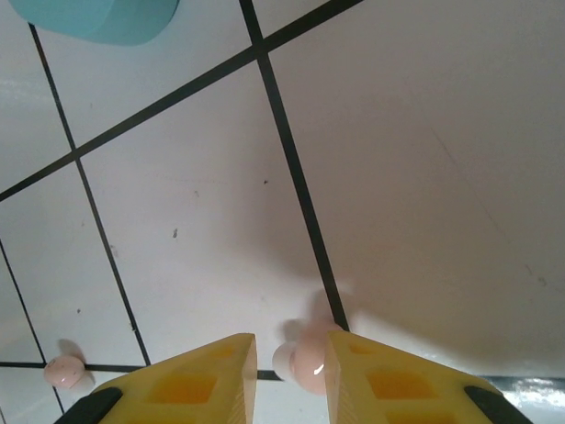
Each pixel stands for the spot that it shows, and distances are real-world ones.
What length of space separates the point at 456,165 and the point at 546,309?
38mm

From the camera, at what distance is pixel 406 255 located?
0.09m

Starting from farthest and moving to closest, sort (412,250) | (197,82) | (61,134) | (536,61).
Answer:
(61,134)
(197,82)
(412,250)
(536,61)

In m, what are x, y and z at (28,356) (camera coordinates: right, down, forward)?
(-0.158, 0.090, 0.223)

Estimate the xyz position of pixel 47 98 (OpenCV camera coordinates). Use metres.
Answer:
(-0.102, -0.049, 0.156)

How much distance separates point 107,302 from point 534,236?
16.5 centimetres

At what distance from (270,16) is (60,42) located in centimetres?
9.8

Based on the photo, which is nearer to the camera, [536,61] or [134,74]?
[536,61]

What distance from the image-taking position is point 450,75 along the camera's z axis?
0.261ft

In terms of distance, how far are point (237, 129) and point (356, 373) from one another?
75 mm

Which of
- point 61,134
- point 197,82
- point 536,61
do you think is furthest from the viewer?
point 61,134

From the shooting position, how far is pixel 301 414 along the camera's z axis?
0.12m

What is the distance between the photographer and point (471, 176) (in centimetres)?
8.2

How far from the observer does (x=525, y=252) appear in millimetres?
79

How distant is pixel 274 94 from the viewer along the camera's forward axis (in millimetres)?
102

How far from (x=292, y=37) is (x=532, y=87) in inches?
2.24

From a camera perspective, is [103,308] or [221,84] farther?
[103,308]

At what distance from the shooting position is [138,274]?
5.91 inches

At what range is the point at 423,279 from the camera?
0.09 meters

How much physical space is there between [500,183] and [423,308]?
0.119 ft

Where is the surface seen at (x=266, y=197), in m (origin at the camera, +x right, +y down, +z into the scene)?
(-0.005, -0.004, 0.110)

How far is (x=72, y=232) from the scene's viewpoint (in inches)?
6.65
